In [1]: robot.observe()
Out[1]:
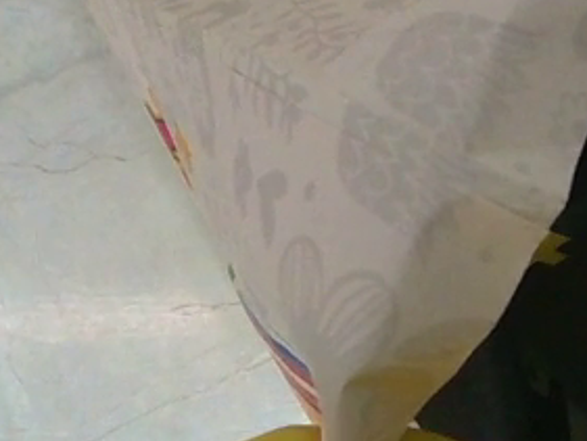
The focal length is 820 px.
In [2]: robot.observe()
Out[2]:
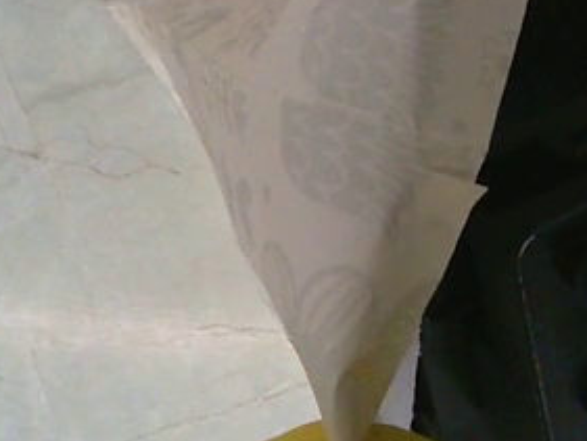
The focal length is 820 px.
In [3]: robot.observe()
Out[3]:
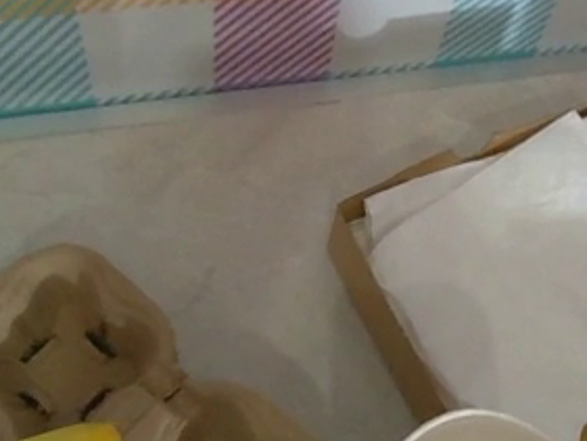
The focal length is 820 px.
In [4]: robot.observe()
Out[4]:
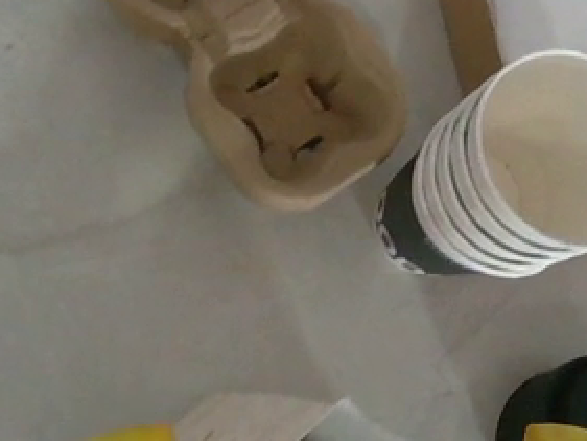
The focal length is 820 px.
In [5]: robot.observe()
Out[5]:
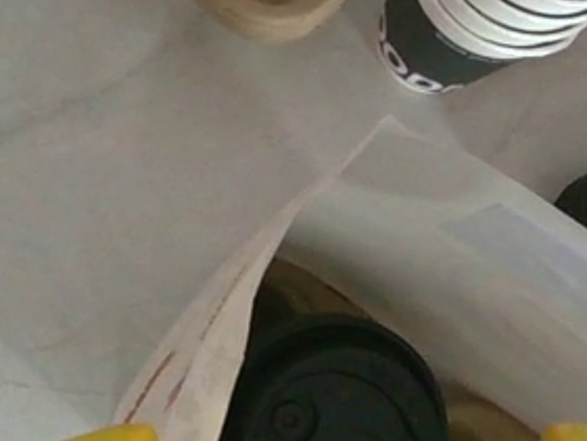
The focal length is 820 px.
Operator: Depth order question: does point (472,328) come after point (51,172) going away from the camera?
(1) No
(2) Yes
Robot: 1
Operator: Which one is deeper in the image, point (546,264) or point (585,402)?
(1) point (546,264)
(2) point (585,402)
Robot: 2
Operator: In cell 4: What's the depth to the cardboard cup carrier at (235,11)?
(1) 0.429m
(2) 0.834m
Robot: 1
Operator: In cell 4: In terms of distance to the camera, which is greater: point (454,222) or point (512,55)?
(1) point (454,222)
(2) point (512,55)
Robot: 2
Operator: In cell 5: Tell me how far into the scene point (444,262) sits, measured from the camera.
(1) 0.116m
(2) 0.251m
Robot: 2
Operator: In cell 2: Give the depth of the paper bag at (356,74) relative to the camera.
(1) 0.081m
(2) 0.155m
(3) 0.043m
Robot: 1
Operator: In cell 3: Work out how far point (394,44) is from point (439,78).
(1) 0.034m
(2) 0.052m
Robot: 2
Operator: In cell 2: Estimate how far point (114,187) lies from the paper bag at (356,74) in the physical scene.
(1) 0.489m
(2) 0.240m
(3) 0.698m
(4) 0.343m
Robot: 2
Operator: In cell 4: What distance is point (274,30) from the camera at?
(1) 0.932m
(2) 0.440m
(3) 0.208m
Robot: 2
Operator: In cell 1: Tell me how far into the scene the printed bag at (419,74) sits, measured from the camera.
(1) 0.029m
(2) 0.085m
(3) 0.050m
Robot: 2
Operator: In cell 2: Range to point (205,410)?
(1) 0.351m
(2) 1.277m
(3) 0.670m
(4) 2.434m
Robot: 1
